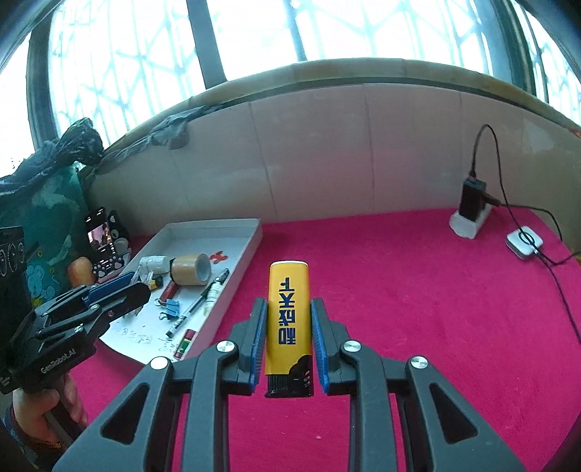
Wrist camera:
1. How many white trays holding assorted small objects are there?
Just one
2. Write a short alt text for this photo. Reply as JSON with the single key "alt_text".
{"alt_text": "A black gripper holds a small yellow item with dark lettering above a bright pink surface, with a white tray of assorted small objects to the left."}
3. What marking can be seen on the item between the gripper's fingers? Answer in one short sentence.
It has dark Korean lettering turned sideways on a yellow background.
4. distance camera the point @ (289, 319)
Report lengths in mm.
113 millimetres
5. Find the depth of the point @ (104, 241). Report lengths in mm.
411 millimetres
